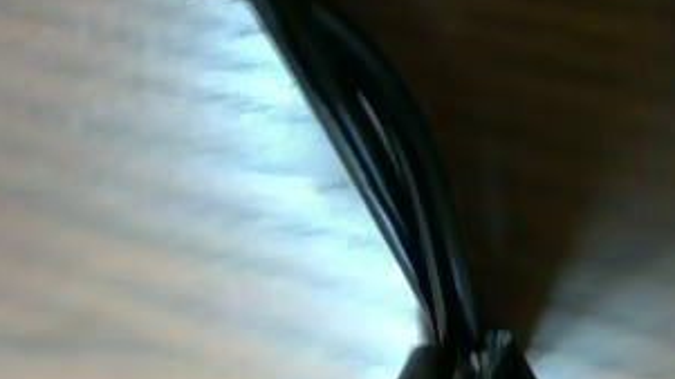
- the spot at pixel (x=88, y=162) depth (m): 0.091
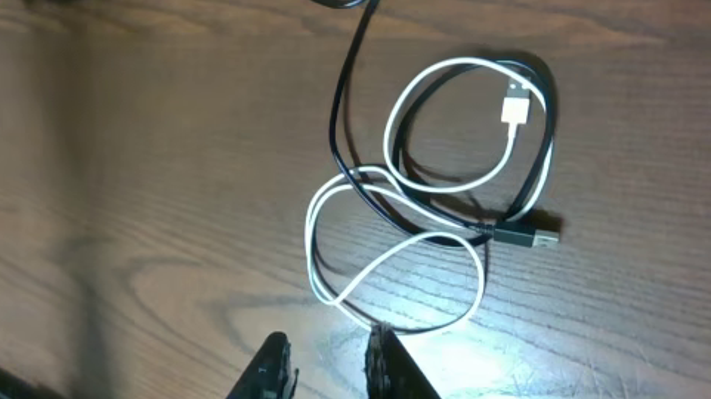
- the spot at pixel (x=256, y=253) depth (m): 0.360
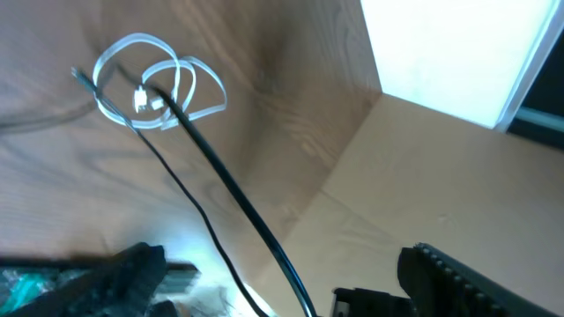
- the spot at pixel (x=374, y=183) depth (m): 0.906
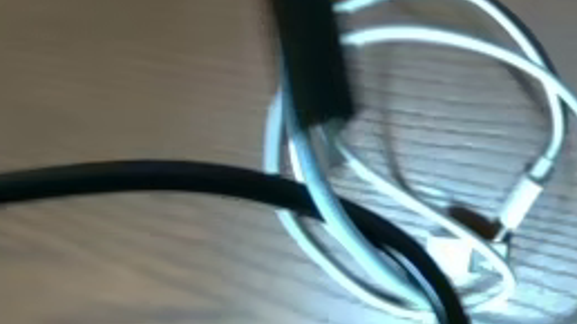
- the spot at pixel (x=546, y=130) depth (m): 0.226
